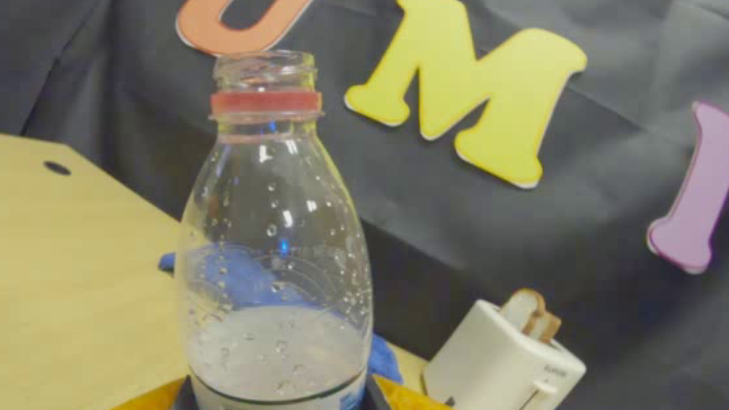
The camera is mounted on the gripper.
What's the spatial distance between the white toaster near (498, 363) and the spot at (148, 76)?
0.904 m

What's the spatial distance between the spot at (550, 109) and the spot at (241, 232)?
0.682 m

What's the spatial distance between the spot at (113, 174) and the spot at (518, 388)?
0.891 m

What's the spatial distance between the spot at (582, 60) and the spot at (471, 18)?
0.228 m

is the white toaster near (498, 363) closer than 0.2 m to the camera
nope

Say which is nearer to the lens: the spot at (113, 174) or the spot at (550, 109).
the spot at (550, 109)

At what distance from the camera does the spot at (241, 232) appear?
0.100 m

